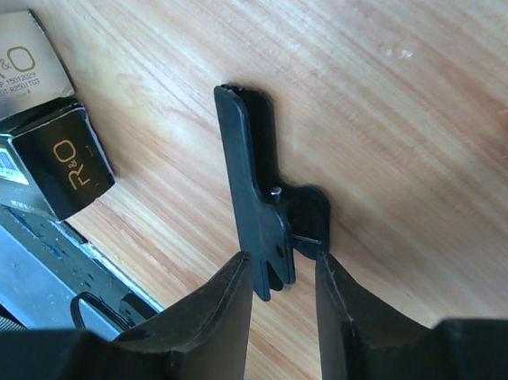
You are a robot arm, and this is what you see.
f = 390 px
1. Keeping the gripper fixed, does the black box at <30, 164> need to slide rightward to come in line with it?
Yes
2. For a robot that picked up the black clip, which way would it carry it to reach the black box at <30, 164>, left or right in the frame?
Left
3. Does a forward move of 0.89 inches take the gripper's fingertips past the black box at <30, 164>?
No
